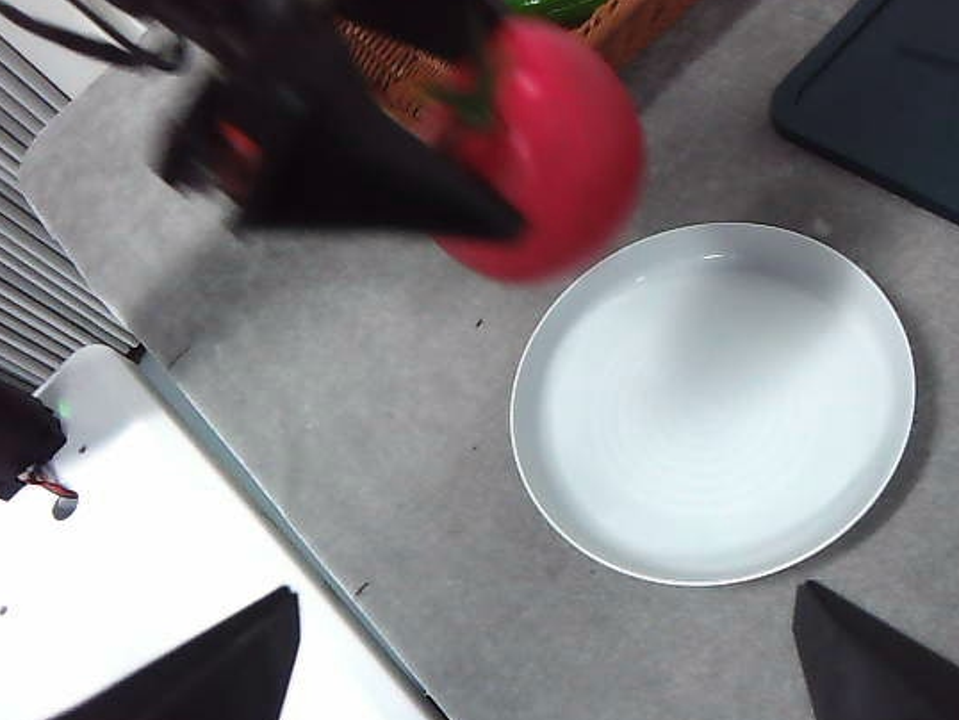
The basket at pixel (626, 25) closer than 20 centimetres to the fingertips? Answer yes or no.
No
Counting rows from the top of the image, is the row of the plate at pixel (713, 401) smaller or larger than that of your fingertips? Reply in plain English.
The row number is smaller for the plate at pixel (713, 401).
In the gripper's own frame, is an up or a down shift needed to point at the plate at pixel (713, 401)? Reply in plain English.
Go down.
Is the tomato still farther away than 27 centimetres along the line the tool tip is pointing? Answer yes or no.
No
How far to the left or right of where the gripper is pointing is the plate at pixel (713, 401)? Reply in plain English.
Roughly 8.0 centimetres to the right.
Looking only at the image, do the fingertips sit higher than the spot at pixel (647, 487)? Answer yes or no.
No.
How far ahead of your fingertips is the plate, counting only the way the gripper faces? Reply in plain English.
About 25.7 centimetres.
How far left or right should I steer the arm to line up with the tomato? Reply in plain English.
0.3 centimetres to the right.
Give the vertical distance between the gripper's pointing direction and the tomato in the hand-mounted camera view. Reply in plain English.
You need 6.1 centimetres up.
